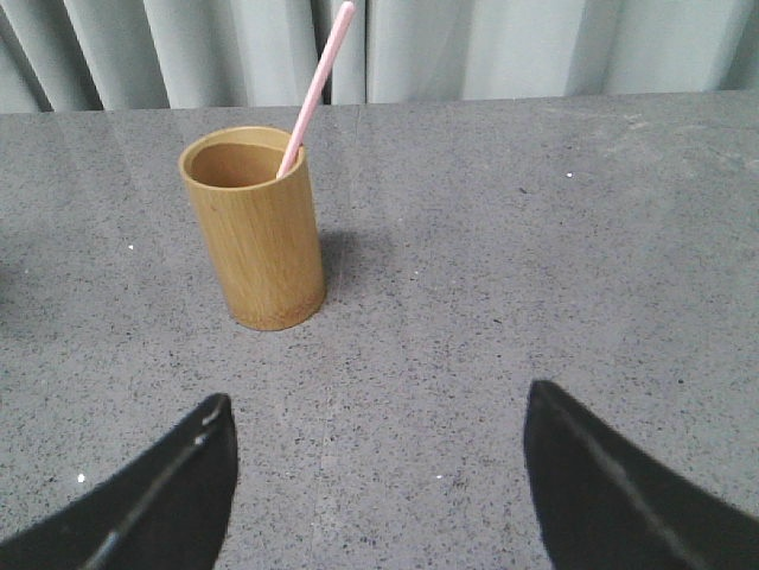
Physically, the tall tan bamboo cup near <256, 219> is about 5.8 in in length.
